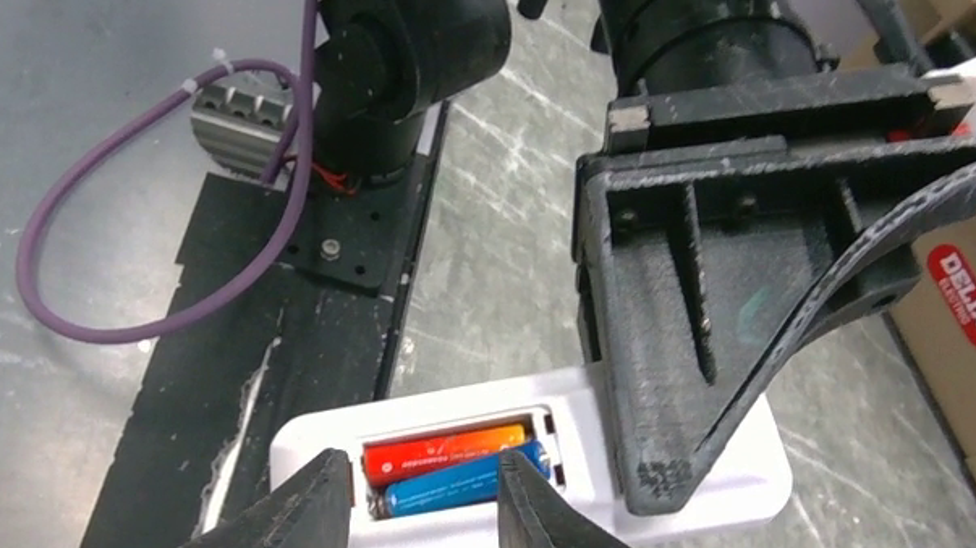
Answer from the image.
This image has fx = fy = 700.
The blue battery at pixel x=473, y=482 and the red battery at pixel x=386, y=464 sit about 23 millimeters from each other.
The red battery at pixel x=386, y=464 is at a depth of 180 millimeters.
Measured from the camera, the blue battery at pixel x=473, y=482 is 175 millimeters away.
